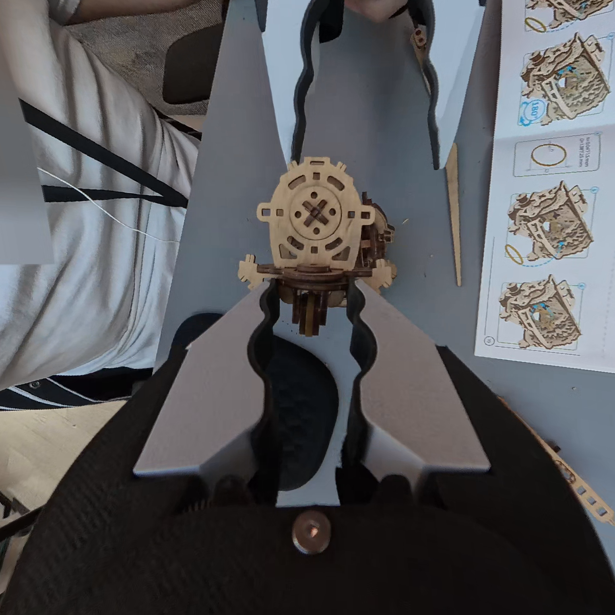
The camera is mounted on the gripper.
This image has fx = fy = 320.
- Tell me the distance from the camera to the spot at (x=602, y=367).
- 19.2 cm.
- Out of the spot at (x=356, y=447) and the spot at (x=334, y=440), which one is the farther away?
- The spot at (x=334, y=440).
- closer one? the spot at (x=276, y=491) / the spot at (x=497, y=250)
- The spot at (x=497, y=250).
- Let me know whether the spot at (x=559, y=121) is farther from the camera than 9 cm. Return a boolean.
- True
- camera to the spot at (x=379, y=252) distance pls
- 20.1 cm.
